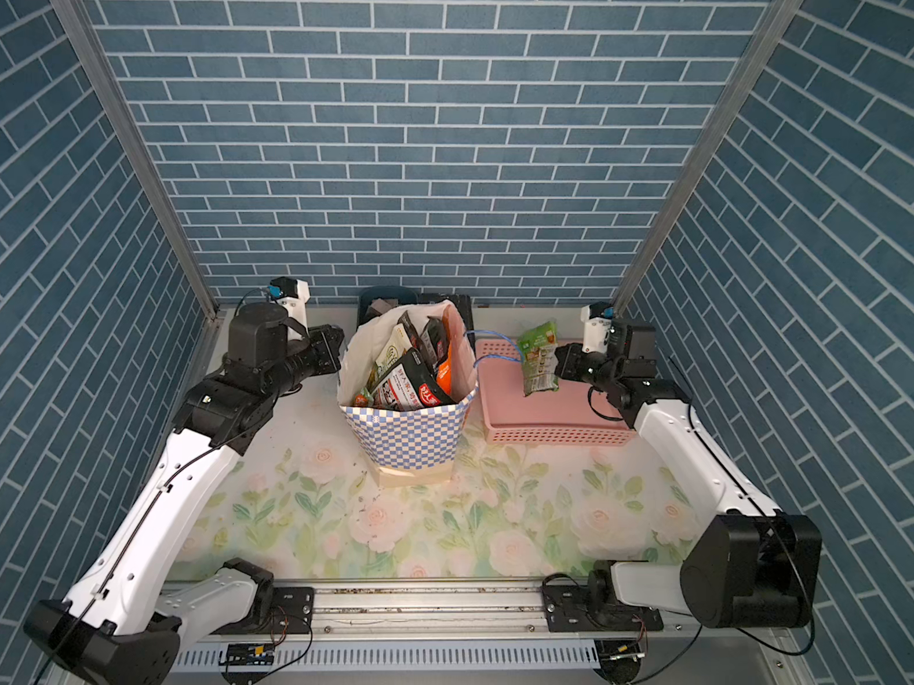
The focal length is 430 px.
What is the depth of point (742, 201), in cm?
82.6
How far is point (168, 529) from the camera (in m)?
0.408
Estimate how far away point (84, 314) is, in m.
0.764
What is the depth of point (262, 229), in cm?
108.0
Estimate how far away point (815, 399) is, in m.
0.682
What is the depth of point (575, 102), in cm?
85.5
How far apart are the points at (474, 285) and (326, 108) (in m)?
0.603
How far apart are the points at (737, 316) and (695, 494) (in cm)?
53.1
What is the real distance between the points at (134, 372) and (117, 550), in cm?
62.4
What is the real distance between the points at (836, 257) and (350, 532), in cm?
93.2
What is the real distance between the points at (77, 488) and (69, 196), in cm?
50.8
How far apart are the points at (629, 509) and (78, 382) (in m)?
1.089
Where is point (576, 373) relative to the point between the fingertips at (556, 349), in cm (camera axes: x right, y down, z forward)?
-0.1, 4.1, -10.2
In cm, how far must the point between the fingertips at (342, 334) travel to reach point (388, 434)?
19.6
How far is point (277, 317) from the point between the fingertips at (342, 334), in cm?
20.2
